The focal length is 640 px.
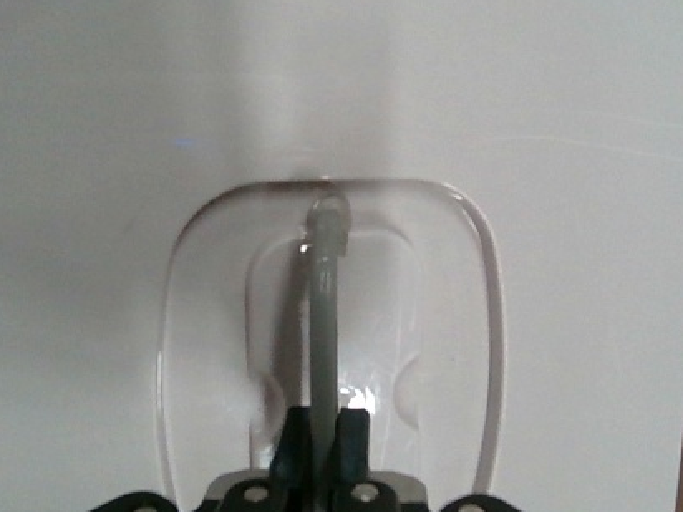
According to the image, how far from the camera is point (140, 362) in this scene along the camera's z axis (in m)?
0.183

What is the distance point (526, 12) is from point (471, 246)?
0.069 metres

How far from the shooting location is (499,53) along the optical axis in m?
0.176

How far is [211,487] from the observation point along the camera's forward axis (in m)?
0.130

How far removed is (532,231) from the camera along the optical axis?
7.57 inches

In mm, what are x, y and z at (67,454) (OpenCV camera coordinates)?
(-75, 54, 181)

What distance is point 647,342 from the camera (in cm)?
20.6

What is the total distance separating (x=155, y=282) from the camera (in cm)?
17.9

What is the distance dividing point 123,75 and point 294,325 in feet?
0.265

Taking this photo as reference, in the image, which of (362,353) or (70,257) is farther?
(362,353)

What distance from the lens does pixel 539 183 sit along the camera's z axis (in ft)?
0.620

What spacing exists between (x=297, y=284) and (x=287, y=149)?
0.124 ft

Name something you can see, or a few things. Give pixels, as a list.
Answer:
- thin clear handle (325, 302)

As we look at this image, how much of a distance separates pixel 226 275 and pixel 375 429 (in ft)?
0.220

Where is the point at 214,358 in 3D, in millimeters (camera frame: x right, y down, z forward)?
(-36, 29, 186)

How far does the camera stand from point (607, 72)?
0.598ft

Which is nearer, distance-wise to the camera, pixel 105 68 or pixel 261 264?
pixel 105 68

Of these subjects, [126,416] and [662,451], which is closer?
[126,416]
